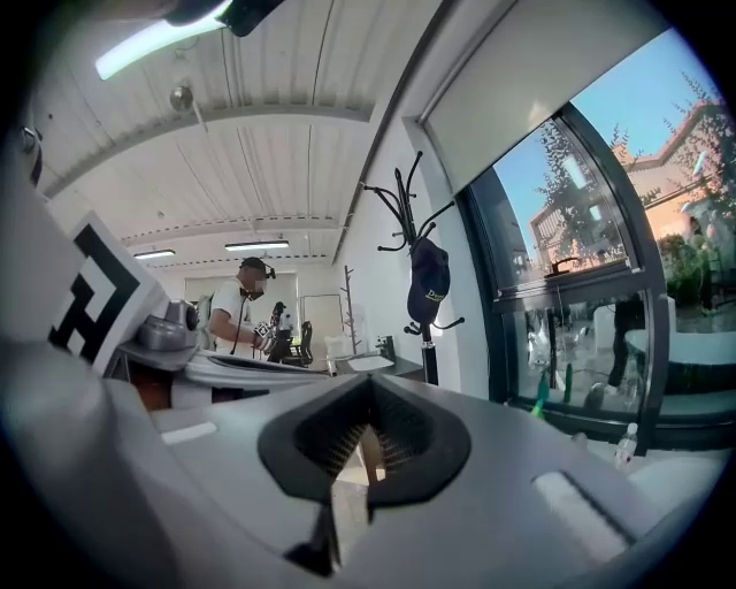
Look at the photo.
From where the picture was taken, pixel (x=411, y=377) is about 94 cm away.
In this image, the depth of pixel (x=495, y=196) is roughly 74 cm.
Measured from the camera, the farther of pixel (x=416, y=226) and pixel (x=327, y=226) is pixel (x=327, y=226).
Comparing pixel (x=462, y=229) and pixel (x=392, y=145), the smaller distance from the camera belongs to pixel (x=462, y=229).
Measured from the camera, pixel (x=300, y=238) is 331 cm away.
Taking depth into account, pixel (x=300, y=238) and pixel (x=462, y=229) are 319 cm apart.
